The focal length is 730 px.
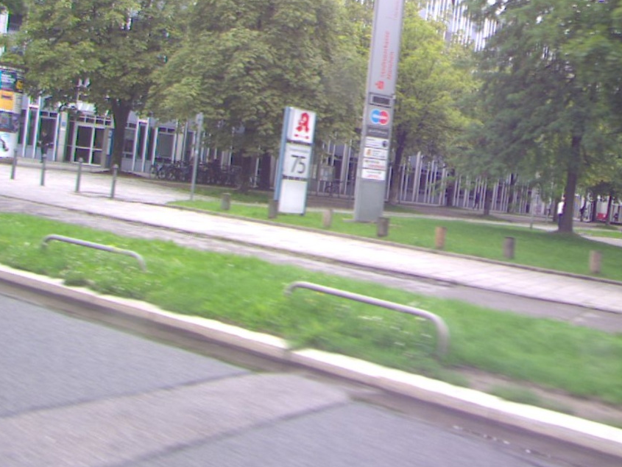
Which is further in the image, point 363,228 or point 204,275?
point 363,228

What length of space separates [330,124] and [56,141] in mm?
27123

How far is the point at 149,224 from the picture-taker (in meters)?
14.8

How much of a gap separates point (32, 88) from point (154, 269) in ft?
103

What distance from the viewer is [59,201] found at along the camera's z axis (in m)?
17.6

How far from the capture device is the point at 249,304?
23.7 feet

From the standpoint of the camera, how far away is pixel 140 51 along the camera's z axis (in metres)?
35.0

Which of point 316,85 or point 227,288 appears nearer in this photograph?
point 227,288

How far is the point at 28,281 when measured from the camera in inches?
337

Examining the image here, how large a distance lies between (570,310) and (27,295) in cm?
638

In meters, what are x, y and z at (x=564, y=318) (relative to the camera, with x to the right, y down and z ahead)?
(3.12, 1.02, 8.61)

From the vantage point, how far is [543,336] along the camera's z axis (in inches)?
282

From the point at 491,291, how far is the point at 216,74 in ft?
64.0

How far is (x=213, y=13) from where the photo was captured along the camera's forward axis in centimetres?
2951

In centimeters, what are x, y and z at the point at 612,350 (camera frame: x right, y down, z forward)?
(290, 110, 668)

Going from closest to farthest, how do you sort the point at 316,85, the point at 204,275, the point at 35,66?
1. the point at 204,275
2. the point at 316,85
3. the point at 35,66

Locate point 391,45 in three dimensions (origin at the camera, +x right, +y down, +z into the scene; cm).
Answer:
(235, -529, 2105)

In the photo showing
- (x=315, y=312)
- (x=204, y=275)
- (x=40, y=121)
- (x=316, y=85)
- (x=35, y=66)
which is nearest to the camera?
(x=315, y=312)

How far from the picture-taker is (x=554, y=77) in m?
20.7

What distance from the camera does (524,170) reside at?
73.6 feet

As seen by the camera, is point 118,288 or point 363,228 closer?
point 118,288

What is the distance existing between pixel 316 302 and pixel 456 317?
5.09 feet

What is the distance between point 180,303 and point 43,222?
631cm
